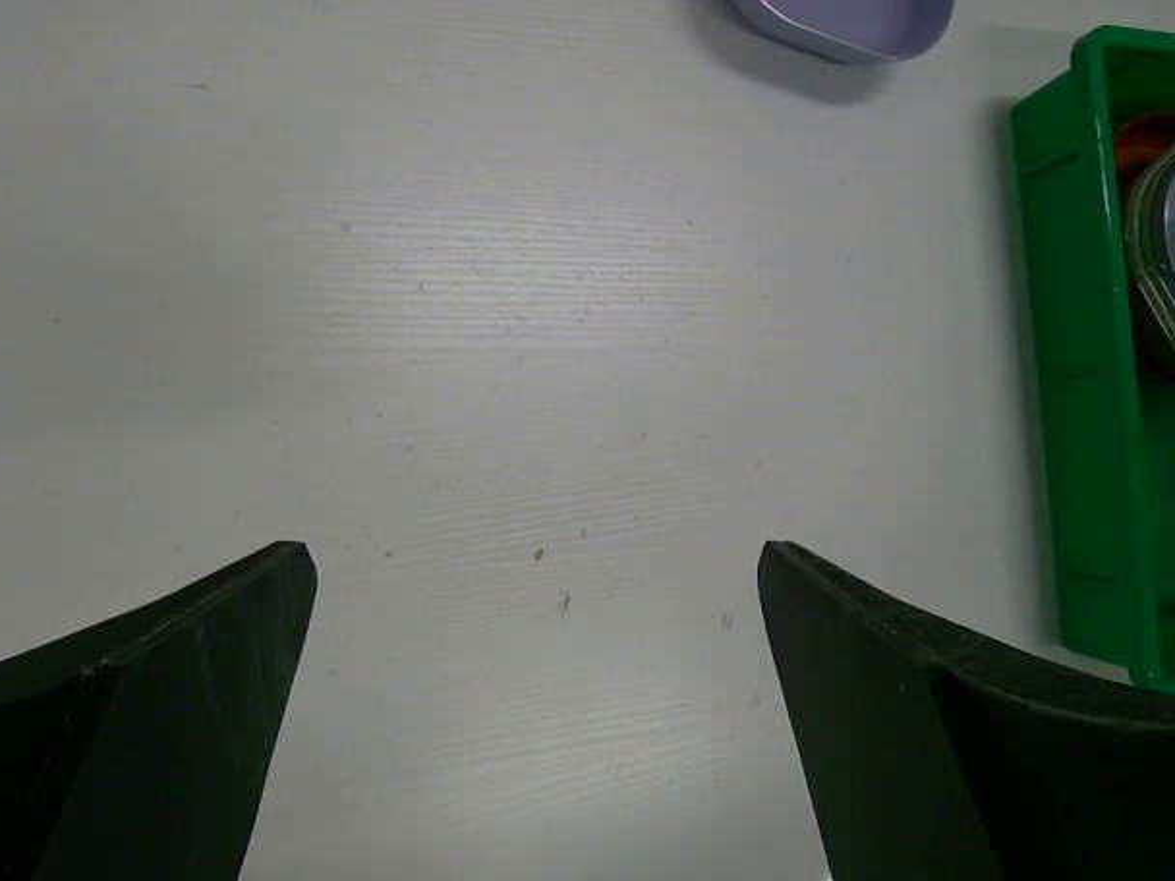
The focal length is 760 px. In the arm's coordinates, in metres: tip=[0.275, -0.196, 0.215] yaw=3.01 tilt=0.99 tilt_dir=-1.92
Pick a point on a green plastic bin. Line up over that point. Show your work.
Green plastic bin: pixel (1108, 420)
Where the gripper would land: (407, 541)
Error right in the picture ~ 0.377 m
Error up in the picture ~ 0.064 m
Picture right, in the arm's axes = (cos(yaw), sin(yaw)) = (cos(3.01), sin(3.01)) = (-0.991, 0.131)
Picture up, in the arm's axes = (-sin(yaw), cos(yaw)) = (-0.131, -0.991)
Move = error right * picture right + error up * picture up = 0.377 * (-0.991, 0.131) + 0.064 * (-0.131, -0.991) = (-0.382, -0.014) m
New position = tip + move = (0.275, -0.196) + (-0.382, -0.014) = (-0.107, -0.210) m
Distance to move = sqrt((-0.382)**2 + (-0.014)**2) = 0.382 m
Lined up to begin with (within 0.02 m)? 0.382 >= 0.02, so no
